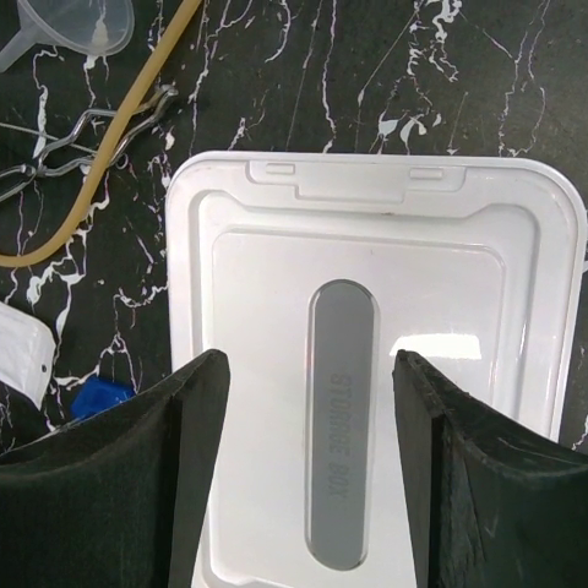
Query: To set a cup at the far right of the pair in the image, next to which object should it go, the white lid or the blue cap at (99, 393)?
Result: The white lid.
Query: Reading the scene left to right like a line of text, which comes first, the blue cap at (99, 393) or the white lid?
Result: The blue cap.
